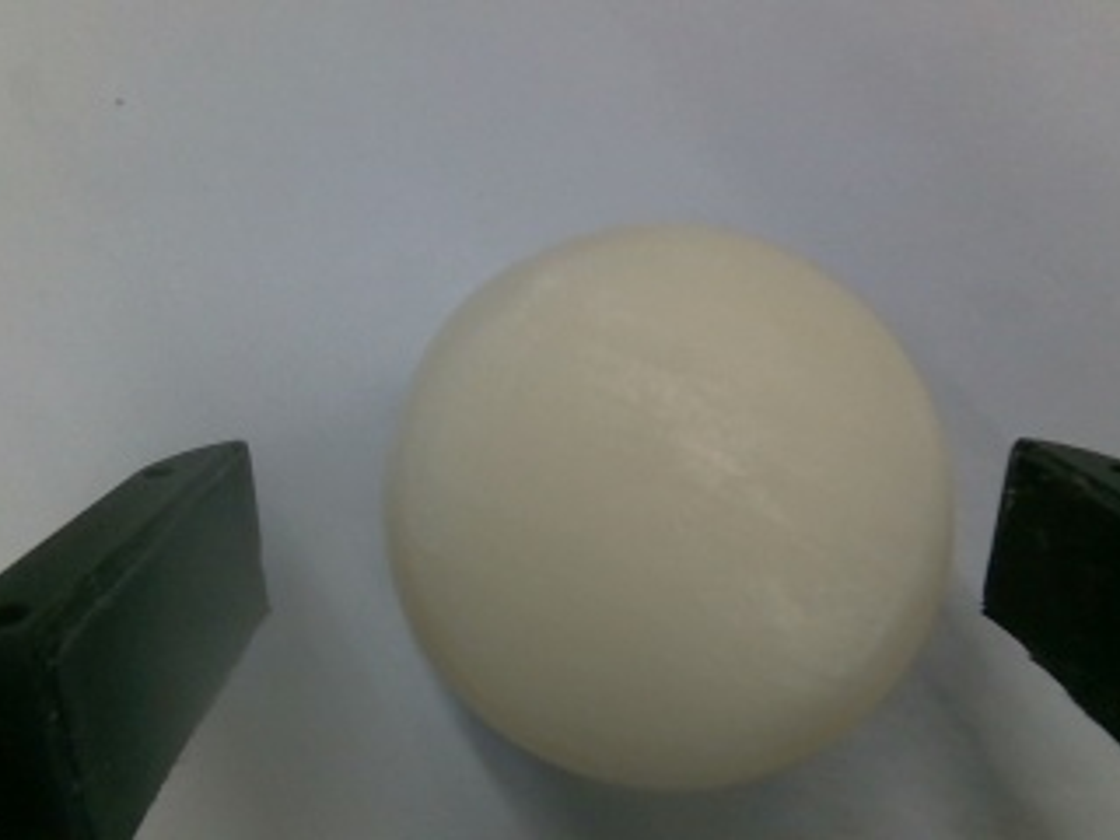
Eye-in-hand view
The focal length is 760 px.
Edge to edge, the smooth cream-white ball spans 6.4 cm.
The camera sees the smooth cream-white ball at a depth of 8.4 cm.
